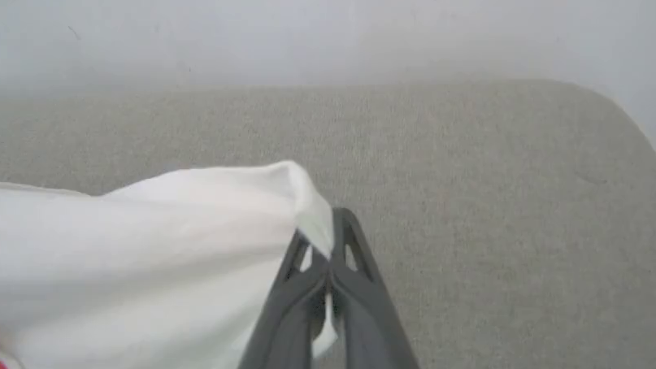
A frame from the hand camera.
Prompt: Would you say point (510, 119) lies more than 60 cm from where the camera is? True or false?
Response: False.

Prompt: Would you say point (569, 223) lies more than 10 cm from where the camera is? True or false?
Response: True.

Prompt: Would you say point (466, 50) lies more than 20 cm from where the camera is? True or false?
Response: True.

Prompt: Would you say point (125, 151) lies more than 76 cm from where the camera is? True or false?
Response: False.

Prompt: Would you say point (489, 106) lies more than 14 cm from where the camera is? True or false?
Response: True.

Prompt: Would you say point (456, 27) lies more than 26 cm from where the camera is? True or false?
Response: True.

